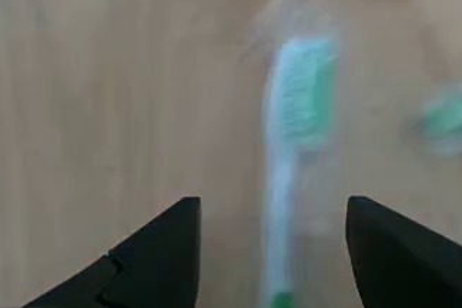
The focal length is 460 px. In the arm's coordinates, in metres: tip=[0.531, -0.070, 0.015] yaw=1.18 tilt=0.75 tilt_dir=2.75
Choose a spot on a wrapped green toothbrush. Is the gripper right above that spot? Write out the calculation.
Wrapped green toothbrush: pixel (293, 141)
Going straight down, the gripper lands at: (269, 218)
Error right in the image: about 0.007 m
Error up in the image: about 0.019 m
Image right, in the arm's axes = (cos(yaw), sin(yaw)) = (cos(1.18), sin(1.18)) = (0.381, 0.925)
Image up, in the arm's axes = (-sin(yaw), cos(yaw)) = (-0.925, 0.381)
Move = error right * image right + error up * image up = 0.007 * (0.381, 0.925) + 0.019 * (-0.925, 0.381) = (-0.015, 0.014) m
Target = tip + move = (0.531, -0.070) + (-0.015, 0.014) = (0.516, -0.056) m
Distance to move = sqrt((-0.015)^2 + 0.014^2) = 0.021 m
Lined up (within 0.02 m)? 0.021 >= 0.02, so no
